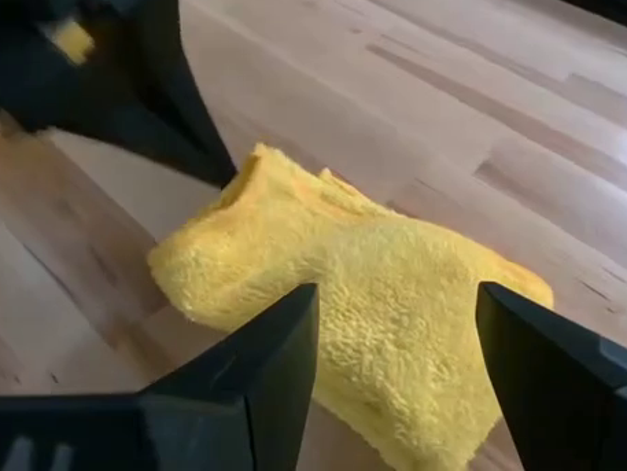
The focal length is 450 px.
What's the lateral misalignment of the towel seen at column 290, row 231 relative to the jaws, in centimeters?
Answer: 3.7 cm left.
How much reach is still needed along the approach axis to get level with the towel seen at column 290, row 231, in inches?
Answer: 2.5 in.
